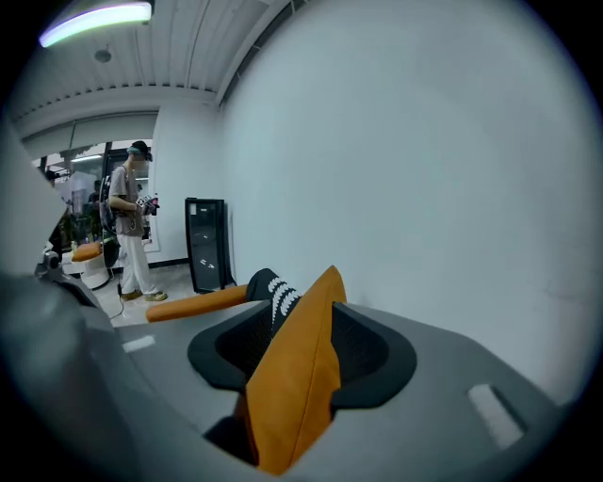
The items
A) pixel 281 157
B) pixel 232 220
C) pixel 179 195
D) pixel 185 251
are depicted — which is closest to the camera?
pixel 281 157

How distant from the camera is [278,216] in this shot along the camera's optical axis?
2.194 feet

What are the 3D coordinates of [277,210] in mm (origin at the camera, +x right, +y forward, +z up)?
(-122, 672, 136)

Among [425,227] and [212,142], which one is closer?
[425,227]

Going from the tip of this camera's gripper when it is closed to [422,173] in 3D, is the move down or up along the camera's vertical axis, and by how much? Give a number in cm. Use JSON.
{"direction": "up", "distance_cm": 19.2}

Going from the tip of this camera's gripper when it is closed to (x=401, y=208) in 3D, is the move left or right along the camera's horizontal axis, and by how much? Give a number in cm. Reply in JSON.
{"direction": "right", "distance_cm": 23.2}

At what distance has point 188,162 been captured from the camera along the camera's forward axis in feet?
5.114

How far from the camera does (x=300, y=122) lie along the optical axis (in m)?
0.495

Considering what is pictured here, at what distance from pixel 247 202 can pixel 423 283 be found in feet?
3.448

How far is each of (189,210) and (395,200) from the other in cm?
157.0

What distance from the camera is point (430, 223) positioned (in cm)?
23.9

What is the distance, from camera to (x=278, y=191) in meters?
0.653

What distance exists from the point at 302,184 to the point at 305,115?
296 mm

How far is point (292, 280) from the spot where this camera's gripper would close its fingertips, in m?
0.535

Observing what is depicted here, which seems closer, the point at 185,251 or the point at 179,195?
the point at 179,195

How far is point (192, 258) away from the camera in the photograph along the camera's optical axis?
1.255m

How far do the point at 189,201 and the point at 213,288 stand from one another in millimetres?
944

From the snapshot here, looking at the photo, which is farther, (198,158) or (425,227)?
(198,158)

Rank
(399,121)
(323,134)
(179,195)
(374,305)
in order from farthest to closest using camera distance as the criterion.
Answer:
(179,195) > (323,134) > (374,305) > (399,121)

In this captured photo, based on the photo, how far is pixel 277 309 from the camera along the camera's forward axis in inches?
22.42

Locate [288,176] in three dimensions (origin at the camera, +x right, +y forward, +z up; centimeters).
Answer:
(-6.0, 58.3, 26.8)

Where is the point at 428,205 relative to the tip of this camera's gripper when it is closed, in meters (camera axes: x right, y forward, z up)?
(0.270, 0.132, 0.122)

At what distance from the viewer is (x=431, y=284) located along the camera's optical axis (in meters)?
0.241

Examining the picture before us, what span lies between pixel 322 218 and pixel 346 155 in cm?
20.8

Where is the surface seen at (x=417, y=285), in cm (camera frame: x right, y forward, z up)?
(26.2, 26.4, -10.7)

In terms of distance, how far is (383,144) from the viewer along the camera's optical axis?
28.7 cm

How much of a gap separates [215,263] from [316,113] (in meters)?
1.508
